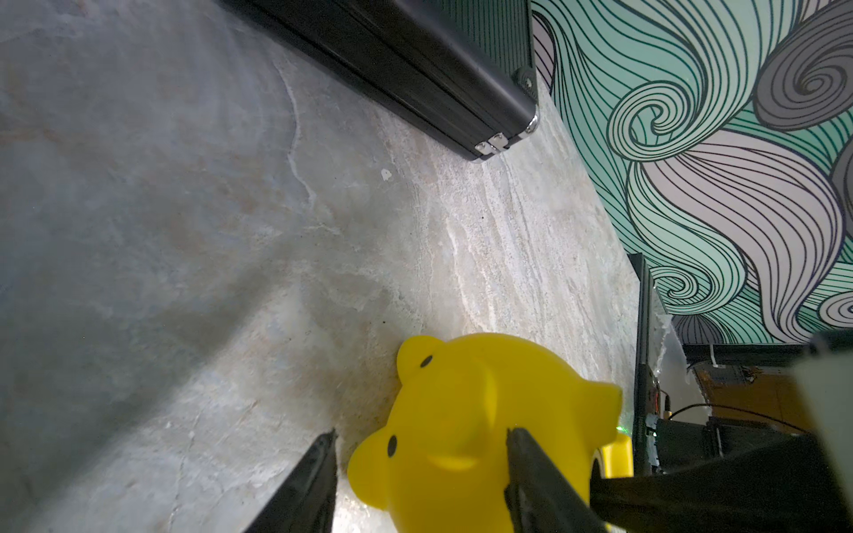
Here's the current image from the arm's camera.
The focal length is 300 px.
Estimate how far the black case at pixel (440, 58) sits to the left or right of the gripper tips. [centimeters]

Right 1.1 centimeters

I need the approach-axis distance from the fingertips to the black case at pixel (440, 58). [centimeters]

14.2 centimeters

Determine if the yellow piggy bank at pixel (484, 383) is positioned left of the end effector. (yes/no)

No

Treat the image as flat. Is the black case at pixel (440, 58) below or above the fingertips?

Above

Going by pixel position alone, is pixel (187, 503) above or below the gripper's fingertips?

Below

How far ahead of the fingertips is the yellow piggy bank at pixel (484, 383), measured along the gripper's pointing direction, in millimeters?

20 millimeters

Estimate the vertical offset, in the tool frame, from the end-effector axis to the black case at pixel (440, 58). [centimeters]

Up 11.3 centimeters

